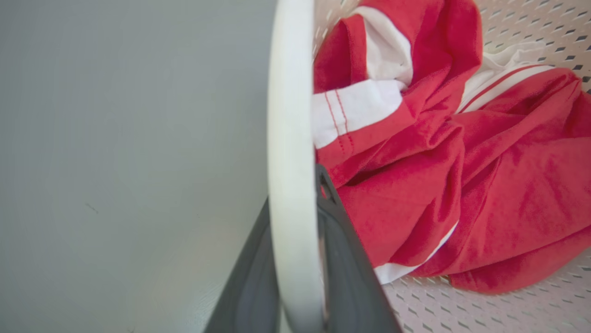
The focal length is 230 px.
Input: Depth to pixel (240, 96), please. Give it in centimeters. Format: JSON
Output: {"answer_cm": 19}
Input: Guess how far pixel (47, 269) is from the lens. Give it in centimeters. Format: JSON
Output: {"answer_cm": 17}
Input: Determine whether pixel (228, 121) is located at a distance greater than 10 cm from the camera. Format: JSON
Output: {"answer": true}
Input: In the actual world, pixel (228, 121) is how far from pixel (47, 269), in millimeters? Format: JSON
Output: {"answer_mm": 190}
